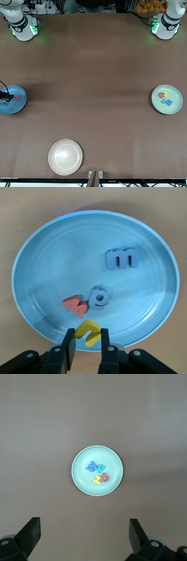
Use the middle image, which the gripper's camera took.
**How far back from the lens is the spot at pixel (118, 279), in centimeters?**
That's 19.2 cm.

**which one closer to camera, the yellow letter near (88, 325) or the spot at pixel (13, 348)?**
The yellow letter near (88, 325), by the look of it.

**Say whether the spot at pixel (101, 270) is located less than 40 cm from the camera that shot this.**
Yes.

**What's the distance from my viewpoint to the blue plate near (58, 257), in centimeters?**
The blue plate near (58, 257) sits about 18.0 cm away.

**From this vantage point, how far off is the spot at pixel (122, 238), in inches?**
I'd estimate 6.5 in.

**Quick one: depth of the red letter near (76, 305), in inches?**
Around 8.1 in.

